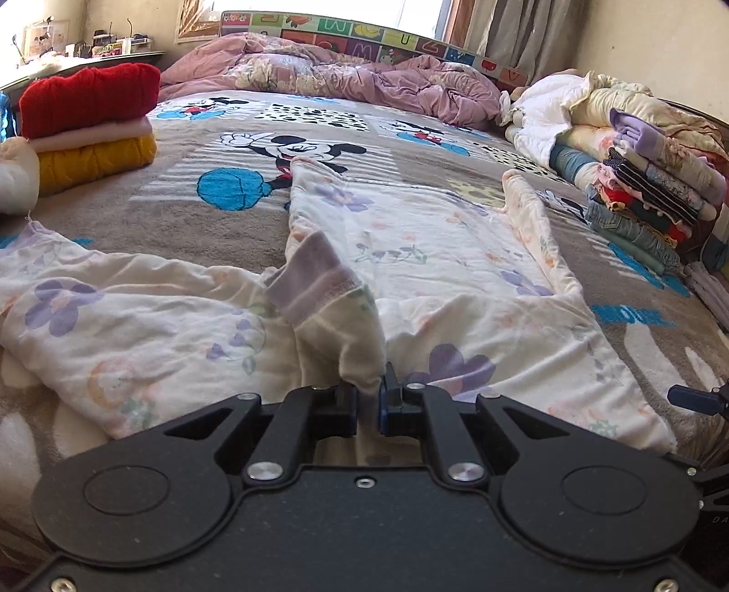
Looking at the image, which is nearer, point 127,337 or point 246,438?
point 246,438

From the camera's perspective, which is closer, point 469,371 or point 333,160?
point 469,371

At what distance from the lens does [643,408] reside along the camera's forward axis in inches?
5.60

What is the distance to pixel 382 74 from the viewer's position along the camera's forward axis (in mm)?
1313

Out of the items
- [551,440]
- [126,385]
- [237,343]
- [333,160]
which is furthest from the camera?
[333,160]

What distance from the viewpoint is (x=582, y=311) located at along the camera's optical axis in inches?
8.08

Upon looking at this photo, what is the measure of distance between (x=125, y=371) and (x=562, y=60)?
232.0 cm

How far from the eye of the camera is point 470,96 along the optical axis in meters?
1.294

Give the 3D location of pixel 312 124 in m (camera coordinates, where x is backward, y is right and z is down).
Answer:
(-0.677, -0.118, -0.373)

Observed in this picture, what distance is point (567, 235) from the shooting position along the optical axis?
1.442 ft

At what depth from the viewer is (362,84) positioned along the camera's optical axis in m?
1.226

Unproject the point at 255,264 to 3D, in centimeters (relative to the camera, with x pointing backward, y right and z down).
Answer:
(-22.3, -7.6, -2.0)

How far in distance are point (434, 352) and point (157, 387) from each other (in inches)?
4.98

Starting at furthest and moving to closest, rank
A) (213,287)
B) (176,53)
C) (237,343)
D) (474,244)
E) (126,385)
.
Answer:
(176,53) > (474,244) > (213,287) > (237,343) > (126,385)

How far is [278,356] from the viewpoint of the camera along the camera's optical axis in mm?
144

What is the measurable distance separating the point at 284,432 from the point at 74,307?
0.142 meters

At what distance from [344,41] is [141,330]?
1778 mm

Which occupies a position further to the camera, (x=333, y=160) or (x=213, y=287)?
(x=333, y=160)

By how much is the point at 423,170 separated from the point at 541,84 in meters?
1.152

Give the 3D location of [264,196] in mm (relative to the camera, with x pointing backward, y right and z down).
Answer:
(-310, -98, -94)

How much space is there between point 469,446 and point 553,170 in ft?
3.624

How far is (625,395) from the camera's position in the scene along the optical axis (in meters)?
0.148

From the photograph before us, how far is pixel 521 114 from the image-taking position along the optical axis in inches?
44.98
